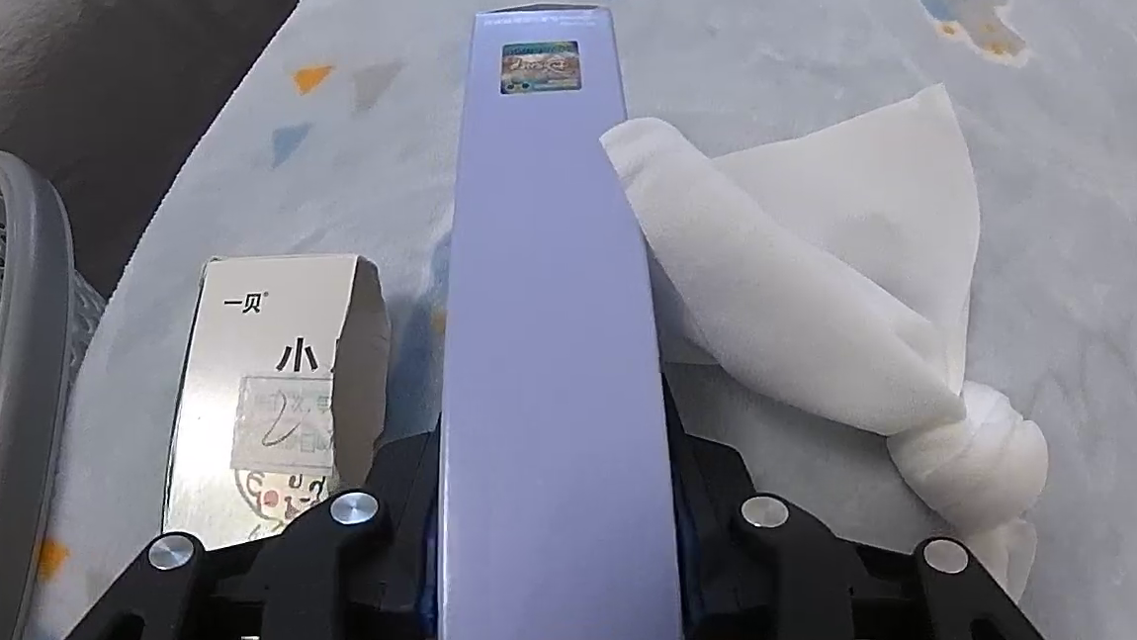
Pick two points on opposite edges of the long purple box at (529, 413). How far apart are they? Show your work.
Actual size ≈ 3.2 cm
Endpoints: (441, 415), (666, 411)
Apparent size = sqrt((666 - 441)^2 + (415 - 411)^2) = 225 px
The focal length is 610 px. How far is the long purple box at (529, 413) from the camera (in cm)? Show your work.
Depth = focal length * actual size / apparent size = 610 * 3.2 / 225 = 8.7 cm
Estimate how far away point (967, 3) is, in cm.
19.3
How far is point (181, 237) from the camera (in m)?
0.161
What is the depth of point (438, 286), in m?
0.145
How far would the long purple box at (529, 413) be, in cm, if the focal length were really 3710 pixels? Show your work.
Depth = focal length * actual size / apparent size = 3710 * 3.2 / 225 = 52.8 cm
